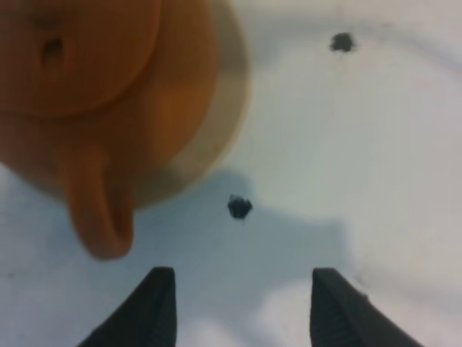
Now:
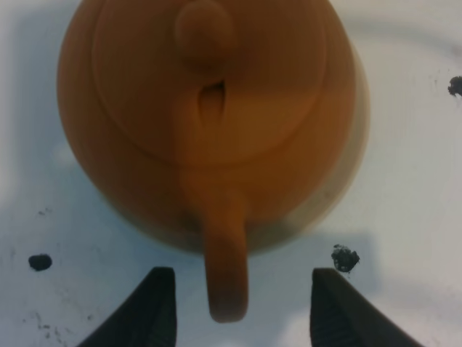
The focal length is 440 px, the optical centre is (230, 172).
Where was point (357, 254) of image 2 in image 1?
[250, 202]
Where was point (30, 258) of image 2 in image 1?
out of view
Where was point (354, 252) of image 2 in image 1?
[247, 200]
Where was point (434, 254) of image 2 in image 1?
[319, 198]
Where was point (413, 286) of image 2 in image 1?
[300, 228]
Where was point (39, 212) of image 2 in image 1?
out of view
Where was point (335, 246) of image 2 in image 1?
[230, 197]
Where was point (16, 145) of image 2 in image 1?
out of view
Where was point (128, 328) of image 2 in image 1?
on the gripper
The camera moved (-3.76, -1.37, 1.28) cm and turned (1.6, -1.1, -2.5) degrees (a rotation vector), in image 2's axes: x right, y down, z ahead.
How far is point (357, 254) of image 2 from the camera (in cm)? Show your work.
In image 1: (250, 202)
Lens distortion: small
Corrected for the turn = (250, 202) rotated by (-1.6, 1.1, 2.5) degrees = (257, 215)
Parallax in x = 257 - 357 = -100 px
Pixels from centre = 257 - 230 = 27 px
Depth = (focal length · move right - pixels from centre · move ahead) / parallax = (440 · (-3.76) - 27 · 1.28) / (-100) = (-1654.4 - 34.56) / (-100) = -1688.96 / (-100) = 16.9 cm
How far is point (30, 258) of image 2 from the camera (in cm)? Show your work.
In image 1: out of view, so can't triangulate
Depth ≈ 17.1 cm
